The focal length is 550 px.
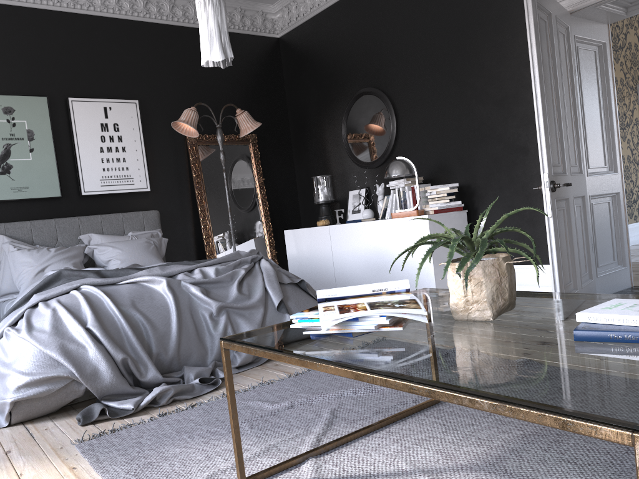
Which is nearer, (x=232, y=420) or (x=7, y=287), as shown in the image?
(x=232, y=420)

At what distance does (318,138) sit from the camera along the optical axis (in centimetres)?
722

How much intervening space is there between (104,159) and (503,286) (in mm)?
5422

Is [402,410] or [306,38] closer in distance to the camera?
[402,410]

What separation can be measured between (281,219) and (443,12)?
3.37 meters

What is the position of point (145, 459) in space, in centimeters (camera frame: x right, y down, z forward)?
(-75, 91, 240)

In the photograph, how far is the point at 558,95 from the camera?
4.00 metres

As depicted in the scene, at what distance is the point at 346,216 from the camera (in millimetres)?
6807

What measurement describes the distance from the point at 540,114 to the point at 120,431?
10.5 ft

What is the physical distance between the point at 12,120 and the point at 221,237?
2560 mm

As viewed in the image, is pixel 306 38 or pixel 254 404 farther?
pixel 306 38

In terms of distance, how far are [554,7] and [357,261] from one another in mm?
2956

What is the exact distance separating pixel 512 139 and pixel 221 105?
3.74 metres

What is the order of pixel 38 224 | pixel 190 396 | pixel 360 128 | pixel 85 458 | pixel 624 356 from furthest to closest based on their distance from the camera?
pixel 360 128
pixel 38 224
pixel 190 396
pixel 85 458
pixel 624 356

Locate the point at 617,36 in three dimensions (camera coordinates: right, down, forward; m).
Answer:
(4.64, -3.33, 8.61)

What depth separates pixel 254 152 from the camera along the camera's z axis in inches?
286

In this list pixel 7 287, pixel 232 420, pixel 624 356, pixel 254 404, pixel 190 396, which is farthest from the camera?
pixel 7 287

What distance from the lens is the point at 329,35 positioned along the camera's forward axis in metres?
6.79

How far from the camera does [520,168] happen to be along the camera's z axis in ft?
16.3

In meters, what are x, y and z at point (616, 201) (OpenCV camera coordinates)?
(2.64, -0.44, 4.91)

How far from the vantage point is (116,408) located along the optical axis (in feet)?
10.3

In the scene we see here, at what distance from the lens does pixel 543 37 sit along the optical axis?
3853 millimetres

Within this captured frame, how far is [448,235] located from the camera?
6.14ft
